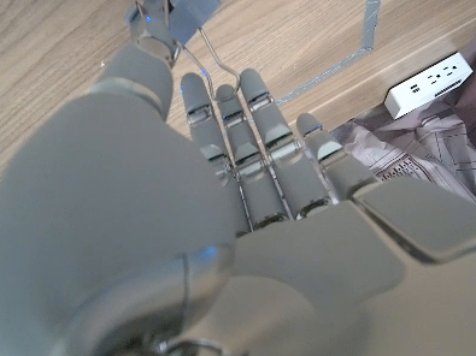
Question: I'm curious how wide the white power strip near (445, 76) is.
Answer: Roughly 60 mm.

